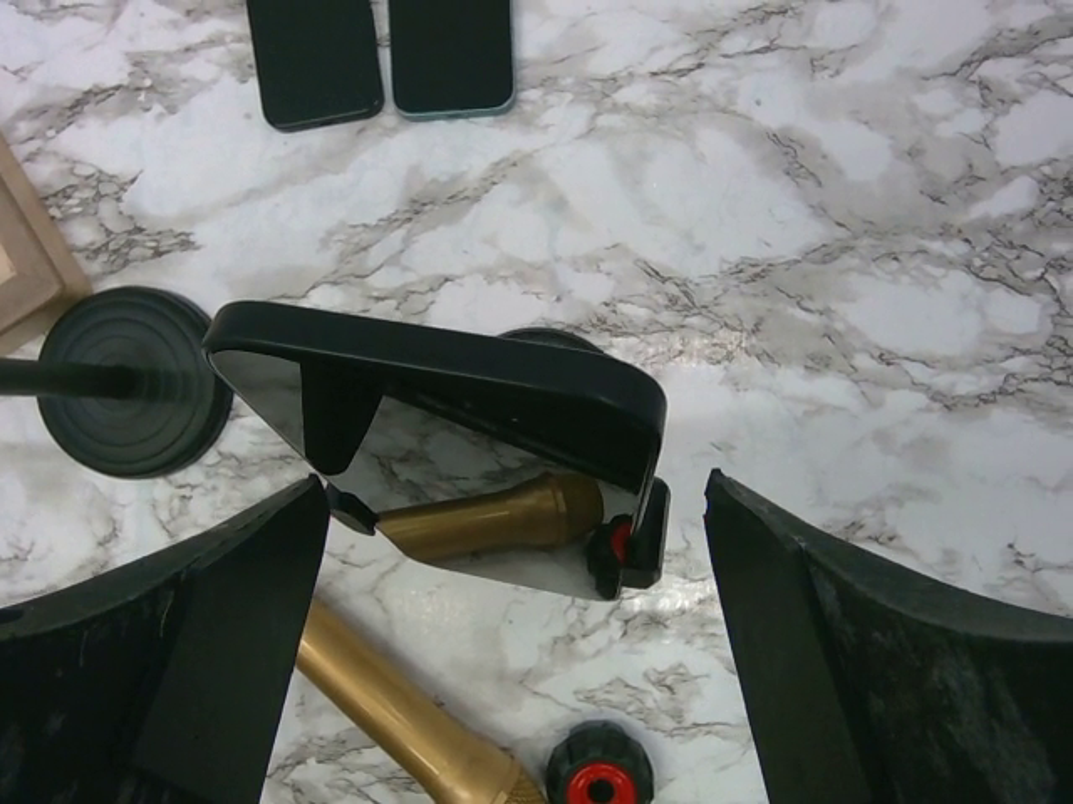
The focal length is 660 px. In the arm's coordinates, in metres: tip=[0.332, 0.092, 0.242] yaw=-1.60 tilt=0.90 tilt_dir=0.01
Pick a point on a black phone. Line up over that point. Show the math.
Black phone: at (314, 46)
Spot straight below the gripper: (552, 452)
Error right in the picture ~ -0.133 m
Error up in the picture ~ 0.235 m
Picture right, in the arm's axes = (cos(yaw), sin(yaw)) = (cos(-1.60), sin(-1.60)) = (-0.029, -1.000)
Picture up, in the arm's axes = (-sin(yaw), cos(yaw)) = (1.000, -0.029)
Move = error right * picture right + error up * picture up = -0.133 * (-0.029, -1.000) + 0.235 * (1.000, -0.029) = (0.239, 0.126) m
Target = tip + move = (0.332, 0.092) + (0.239, 0.126) = (0.571, 0.218) m
Distance to move = sqrt(0.239**2 + 0.126**2) = 0.270 m
Lined up before the move (within 0.02 m)? 0.270 >= 0.02, so no
